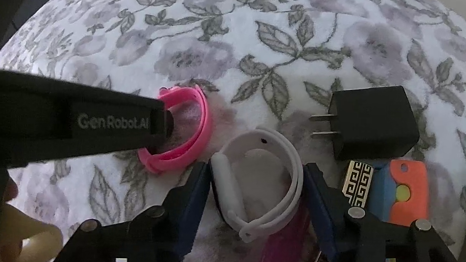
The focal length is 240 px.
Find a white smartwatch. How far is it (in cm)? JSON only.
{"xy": [264, 139], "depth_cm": 13.1}
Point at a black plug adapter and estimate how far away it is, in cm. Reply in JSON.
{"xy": [372, 123], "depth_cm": 12.3}
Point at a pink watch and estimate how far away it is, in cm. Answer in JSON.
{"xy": [182, 156], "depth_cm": 13.5}
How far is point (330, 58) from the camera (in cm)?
18.8
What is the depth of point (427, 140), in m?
0.14
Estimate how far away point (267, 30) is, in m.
0.21
